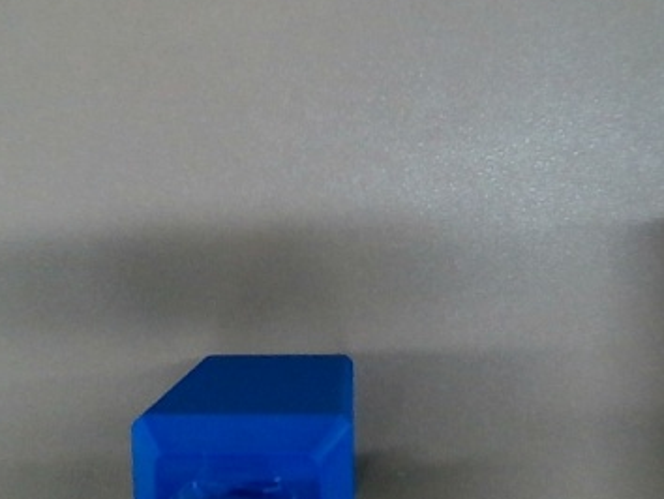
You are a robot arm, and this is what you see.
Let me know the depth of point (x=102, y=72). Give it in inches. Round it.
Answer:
9 in
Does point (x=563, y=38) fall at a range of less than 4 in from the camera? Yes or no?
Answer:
No
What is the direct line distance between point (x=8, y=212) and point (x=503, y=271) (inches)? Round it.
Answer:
6 in
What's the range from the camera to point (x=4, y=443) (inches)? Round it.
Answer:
9 in
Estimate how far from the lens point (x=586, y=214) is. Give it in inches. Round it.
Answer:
8 in
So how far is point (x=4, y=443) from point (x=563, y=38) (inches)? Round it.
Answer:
8 in
